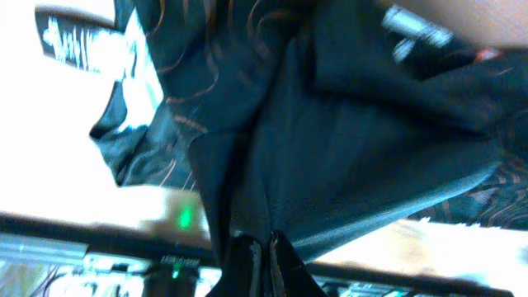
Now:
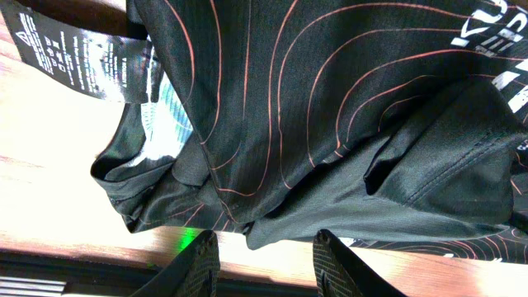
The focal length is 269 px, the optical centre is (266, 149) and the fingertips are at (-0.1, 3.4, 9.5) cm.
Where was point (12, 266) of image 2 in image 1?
[42, 231]
